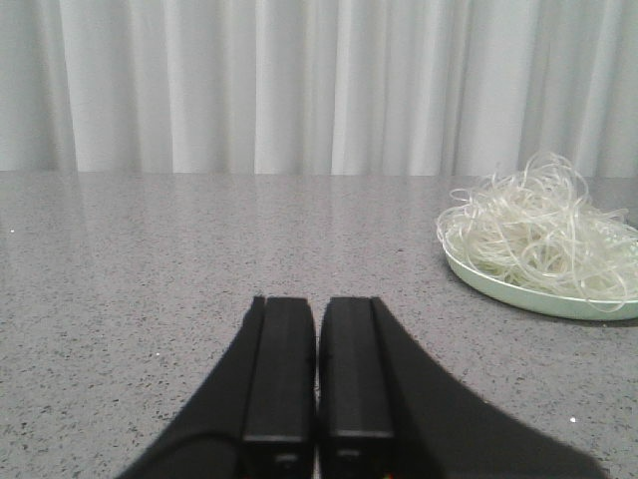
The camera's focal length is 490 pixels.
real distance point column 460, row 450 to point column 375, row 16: 76 cm.
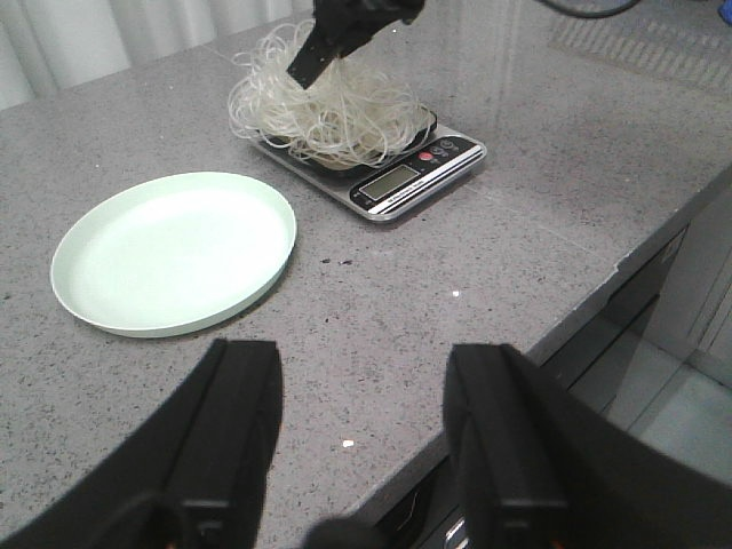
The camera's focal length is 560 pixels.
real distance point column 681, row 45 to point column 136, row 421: 74 cm.
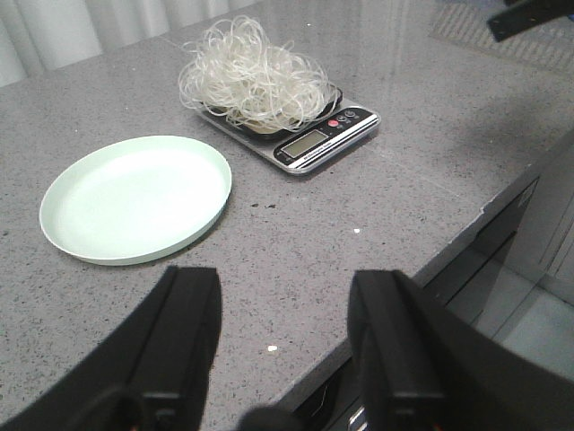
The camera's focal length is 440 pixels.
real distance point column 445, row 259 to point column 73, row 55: 66 cm.
